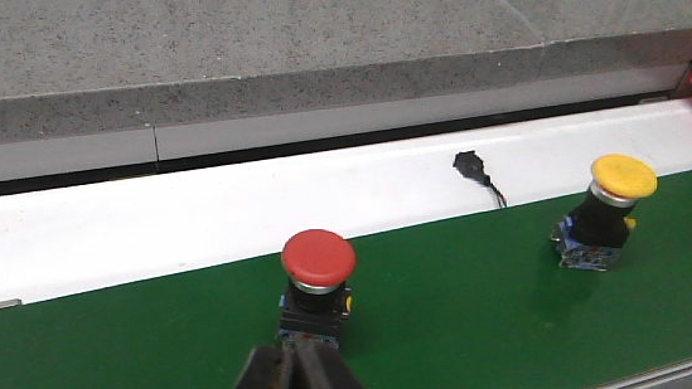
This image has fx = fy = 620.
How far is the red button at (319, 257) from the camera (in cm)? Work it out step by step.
Actual size ≈ 3.7 cm
Opposite edges: (284, 246), (352, 269)
Apparent size = √((352 − 284)² + (269 − 246)²) = 72 px
Depth = focal length × actual size ÷ apparent size = 620 × 3.7 ÷ 72 = 31.9 cm
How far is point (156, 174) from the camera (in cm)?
57.3
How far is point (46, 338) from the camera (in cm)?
35.9
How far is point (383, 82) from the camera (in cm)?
55.8
